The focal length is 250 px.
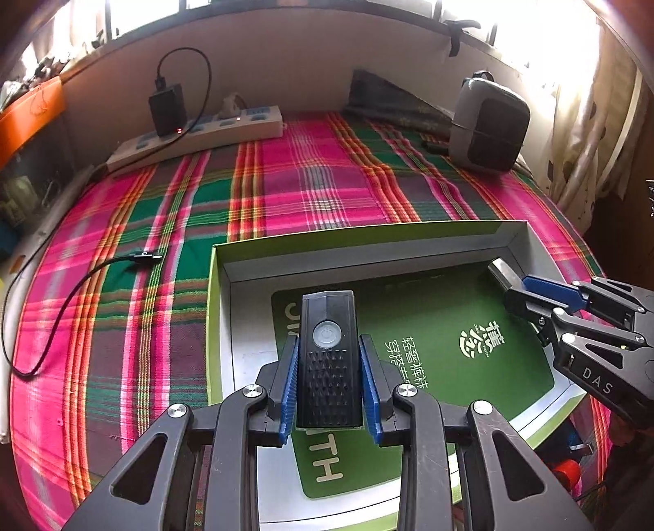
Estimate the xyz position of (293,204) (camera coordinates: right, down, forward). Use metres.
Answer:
(-0.027, -0.060, 0.200)

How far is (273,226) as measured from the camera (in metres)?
0.185

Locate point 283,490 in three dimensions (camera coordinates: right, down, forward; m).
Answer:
(-0.020, 0.100, 0.086)

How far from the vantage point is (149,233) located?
176 millimetres

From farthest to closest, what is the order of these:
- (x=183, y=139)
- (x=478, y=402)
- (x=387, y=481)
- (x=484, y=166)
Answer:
(x=484, y=166)
(x=183, y=139)
(x=387, y=481)
(x=478, y=402)

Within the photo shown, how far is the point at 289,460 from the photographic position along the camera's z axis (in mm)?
96

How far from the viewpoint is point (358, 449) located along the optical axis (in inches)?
3.98

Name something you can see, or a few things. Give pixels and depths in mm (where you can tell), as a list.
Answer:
- windows [531,24]
- green card [449,326]: 143 mm
- open box [220,326]: 115 mm
- plaid cloth [319,184]: 219 mm

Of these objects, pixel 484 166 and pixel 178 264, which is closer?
pixel 178 264

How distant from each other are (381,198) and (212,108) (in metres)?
0.311

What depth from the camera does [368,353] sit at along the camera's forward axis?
0.101m

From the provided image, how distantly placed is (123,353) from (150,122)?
1.245 feet

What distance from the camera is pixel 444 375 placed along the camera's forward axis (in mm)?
125

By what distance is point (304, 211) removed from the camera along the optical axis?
196 millimetres

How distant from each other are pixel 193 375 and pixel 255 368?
0.121 ft

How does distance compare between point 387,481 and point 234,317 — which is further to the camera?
point 234,317

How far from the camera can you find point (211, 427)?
0.063m

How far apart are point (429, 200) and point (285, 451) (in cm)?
23.3
